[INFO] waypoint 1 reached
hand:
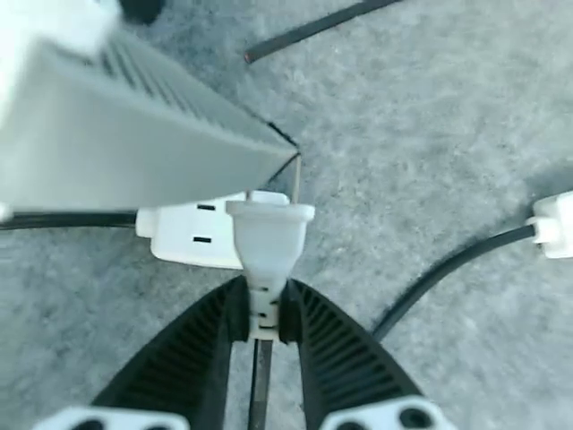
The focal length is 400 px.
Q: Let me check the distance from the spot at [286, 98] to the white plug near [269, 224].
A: Around 3.6 inches
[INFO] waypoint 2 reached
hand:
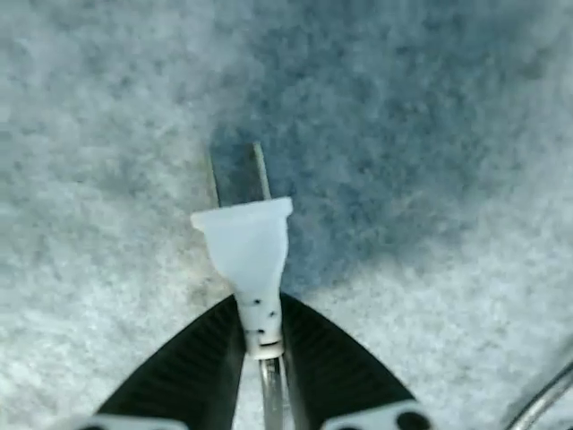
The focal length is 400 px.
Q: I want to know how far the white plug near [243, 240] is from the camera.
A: Around 3.8 inches
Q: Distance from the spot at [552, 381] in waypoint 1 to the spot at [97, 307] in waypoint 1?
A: Around 7.6 inches
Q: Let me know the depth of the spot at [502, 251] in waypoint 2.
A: Around 4.4 inches
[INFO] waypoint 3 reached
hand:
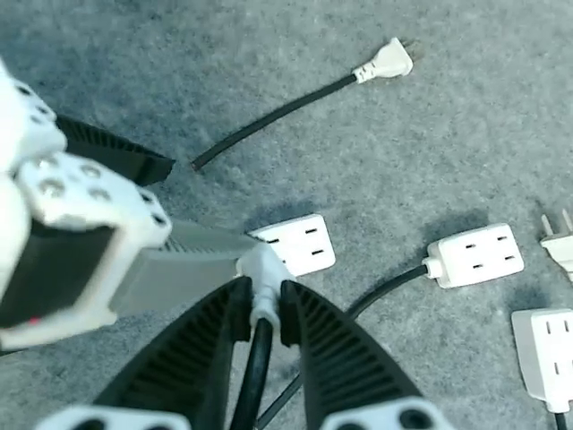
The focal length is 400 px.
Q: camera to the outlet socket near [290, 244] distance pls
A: Around 8.6 inches
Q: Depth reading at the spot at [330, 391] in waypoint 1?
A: Around 3.3 inches
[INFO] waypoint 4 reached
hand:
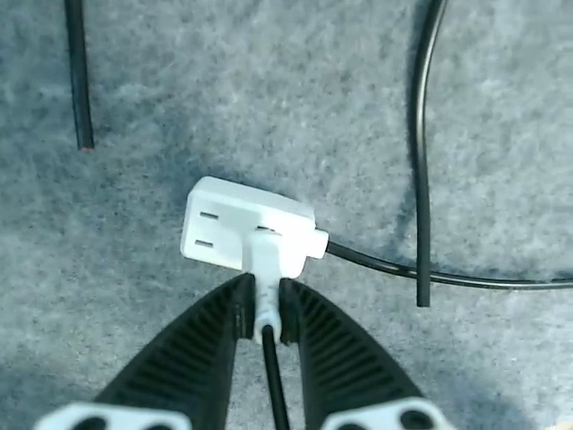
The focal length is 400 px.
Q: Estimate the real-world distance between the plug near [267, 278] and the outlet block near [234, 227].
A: Around 1.2 inches
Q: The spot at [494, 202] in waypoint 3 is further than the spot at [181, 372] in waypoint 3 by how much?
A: Around 7.0 inches
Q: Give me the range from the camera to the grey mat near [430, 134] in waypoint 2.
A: Around 3.9 inches
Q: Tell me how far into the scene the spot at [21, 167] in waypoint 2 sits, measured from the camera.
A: Around 4.3 inches
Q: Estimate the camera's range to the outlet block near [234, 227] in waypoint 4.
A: Around 6.1 inches
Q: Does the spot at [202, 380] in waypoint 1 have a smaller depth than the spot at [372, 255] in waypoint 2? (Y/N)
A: Y
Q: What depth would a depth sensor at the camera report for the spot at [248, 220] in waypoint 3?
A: Around 9.2 inches
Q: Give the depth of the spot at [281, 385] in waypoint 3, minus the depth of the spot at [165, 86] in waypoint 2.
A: 4.7 inches
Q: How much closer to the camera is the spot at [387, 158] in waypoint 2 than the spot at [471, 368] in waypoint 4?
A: 3.3 inches
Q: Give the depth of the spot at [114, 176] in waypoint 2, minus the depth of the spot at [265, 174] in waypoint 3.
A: -5.3 inches
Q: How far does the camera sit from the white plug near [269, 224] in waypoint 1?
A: Around 4.1 inches
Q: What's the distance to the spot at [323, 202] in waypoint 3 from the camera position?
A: Around 9.6 inches
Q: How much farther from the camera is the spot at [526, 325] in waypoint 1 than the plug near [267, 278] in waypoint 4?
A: 1.9 inches
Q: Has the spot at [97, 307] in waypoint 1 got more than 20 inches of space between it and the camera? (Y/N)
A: N
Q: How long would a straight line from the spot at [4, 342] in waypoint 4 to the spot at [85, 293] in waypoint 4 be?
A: Around 2.3 inches
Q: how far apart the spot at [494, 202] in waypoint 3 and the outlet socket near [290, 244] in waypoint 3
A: Around 5.6 inches
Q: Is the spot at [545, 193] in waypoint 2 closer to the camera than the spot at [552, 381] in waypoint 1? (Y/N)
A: Y
